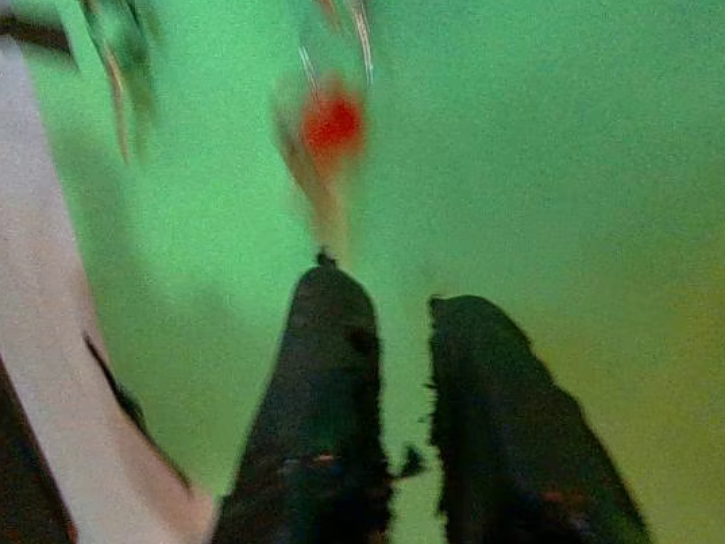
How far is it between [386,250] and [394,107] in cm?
3.8

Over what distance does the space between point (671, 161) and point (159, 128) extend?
0.550 feet

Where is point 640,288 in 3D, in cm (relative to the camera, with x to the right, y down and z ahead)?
(5.4, 0.3, 10.6)

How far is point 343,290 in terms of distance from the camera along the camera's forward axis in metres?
0.09

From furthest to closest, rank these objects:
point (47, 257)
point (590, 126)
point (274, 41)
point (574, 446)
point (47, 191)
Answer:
point (47, 257) > point (47, 191) > point (274, 41) > point (590, 126) > point (574, 446)

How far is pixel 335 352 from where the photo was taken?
0.08m

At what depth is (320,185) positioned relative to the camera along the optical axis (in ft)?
0.50

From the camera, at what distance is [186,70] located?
17.4 centimetres

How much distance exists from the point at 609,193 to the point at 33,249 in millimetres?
367

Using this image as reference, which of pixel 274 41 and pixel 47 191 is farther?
pixel 47 191

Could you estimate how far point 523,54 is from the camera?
105 mm

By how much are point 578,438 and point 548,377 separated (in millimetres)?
11

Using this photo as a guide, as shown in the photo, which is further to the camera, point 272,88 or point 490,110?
point 272,88

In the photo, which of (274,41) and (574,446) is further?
(274,41)

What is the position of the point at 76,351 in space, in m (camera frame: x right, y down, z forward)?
(-0.206, 0.057, 0.393)

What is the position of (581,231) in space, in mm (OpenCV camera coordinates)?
(44, -8, 110)

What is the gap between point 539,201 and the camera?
0.11 metres

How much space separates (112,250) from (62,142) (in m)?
0.06

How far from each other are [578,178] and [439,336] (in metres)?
0.05

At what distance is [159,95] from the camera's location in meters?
0.19

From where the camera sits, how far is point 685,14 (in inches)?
3.38

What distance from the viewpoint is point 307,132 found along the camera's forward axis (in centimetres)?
14.8

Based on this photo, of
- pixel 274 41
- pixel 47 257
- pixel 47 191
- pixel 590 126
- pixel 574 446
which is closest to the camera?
pixel 574 446
